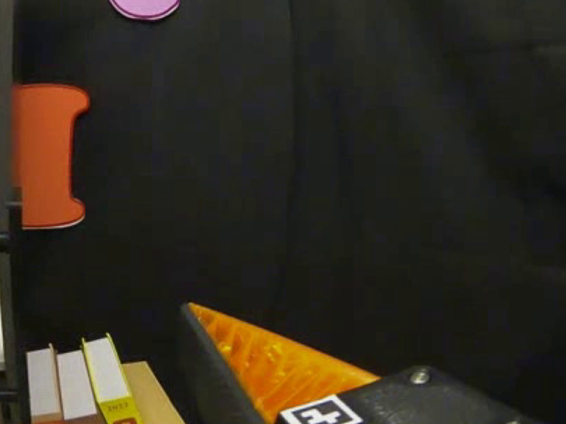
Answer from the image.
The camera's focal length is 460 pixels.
Give the depth of point x=313, y=223 relative to the camera. Roughly is fine. Answer: Roughly 90 cm from the viewpoint.
For this image, determine the depth of point x=366, y=331. Roughly is fine. Answer: Its depth is about 83 cm.
Checking: how far is point x=123, y=201 from my camera right now? Roughly is fine. Answer: Looks like 74 cm.
Tell me the distance from the viewpoint to point x=242, y=85. Roughly is fine. Answer: I'd say 80 cm.
In this image, which is closer: point x=104, y=205 or point x=306, y=328? Answer: point x=104, y=205
Using depth, how far is point x=242, y=85 from point x=313, y=223? Roughly is fine. Answer: Close to 33 cm.
